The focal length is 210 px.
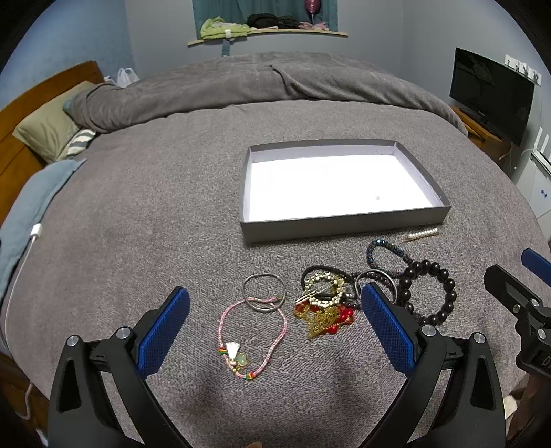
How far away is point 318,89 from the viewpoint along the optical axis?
0.606m

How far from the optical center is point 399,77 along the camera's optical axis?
1.670 m

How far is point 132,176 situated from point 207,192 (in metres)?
0.237

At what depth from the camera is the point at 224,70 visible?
76.6 centimetres

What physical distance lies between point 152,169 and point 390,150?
51.1cm

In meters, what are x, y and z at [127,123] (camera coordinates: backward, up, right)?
(-0.671, 0.452, -0.641)

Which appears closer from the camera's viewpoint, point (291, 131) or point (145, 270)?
point (145, 270)

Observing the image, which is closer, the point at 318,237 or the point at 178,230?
the point at 318,237

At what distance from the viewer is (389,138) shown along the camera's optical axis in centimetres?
42.6

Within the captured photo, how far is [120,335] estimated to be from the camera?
60 millimetres

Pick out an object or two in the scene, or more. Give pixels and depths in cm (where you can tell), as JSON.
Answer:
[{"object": "wooden headboard", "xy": [14, 145]}, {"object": "shallow grey box", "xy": [344, 229], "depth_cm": 23.9}, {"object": "TV", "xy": [491, 95]}, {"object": "pink cord bracelet", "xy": [253, 336]}, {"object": "white cable", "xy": [21, 265]}, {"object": "rolled duvet", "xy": [241, 86], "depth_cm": 62.2}]

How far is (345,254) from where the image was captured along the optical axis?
23.2 centimetres

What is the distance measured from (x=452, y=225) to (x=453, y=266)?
76 millimetres

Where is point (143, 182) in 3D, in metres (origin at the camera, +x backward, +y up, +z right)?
(-0.378, 0.095, -0.278)

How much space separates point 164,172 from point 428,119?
829mm

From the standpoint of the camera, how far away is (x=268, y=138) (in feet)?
1.440

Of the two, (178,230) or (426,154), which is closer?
(178,230)

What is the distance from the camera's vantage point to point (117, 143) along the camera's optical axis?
1.879 feet
